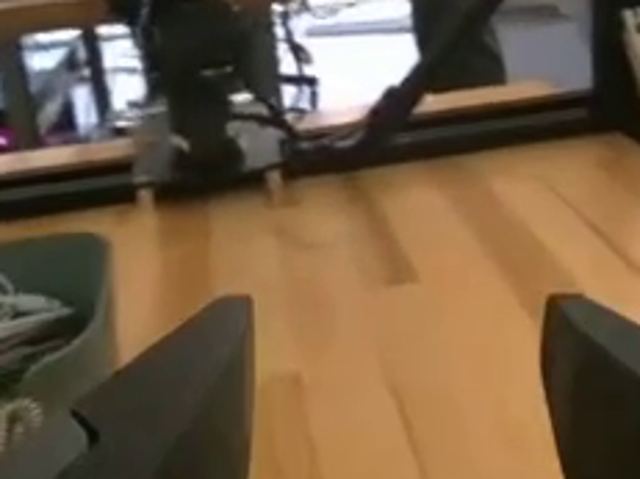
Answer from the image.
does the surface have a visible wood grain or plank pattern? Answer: yes, it shows strips of lighter and darker wood.
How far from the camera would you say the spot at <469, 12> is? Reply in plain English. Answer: That's 73.4 cm.
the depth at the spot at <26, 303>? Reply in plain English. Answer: Close to 49.9 cm.
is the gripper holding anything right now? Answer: no, there's nothing between its two dark fingers.
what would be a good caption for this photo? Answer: a blurry gripper's-eye view of a wooden surface with dark equipment along the back edge.
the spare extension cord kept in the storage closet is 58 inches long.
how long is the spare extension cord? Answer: 58 inches
